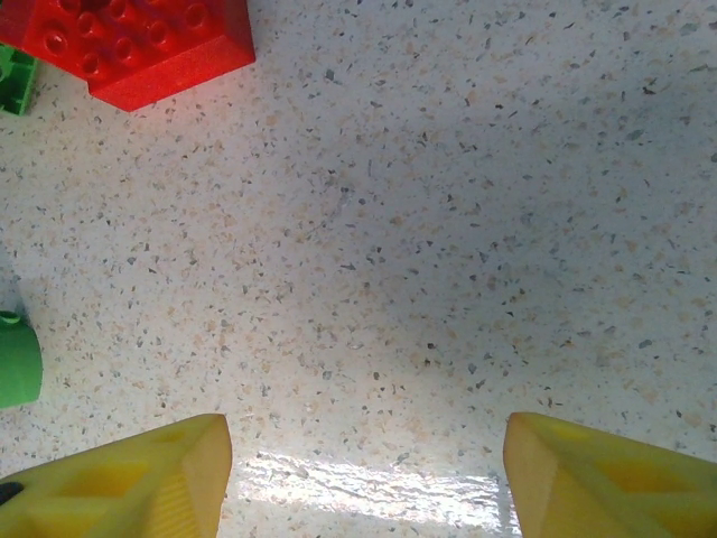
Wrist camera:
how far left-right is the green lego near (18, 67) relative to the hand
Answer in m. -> 0.154 metres left
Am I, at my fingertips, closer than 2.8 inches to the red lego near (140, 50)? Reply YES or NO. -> NO
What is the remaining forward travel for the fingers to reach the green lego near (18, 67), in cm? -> about 14.4 centimetres
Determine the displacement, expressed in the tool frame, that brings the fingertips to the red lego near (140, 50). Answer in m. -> 0.081 metres left / 0.075 metres up / 0.108 metres forward
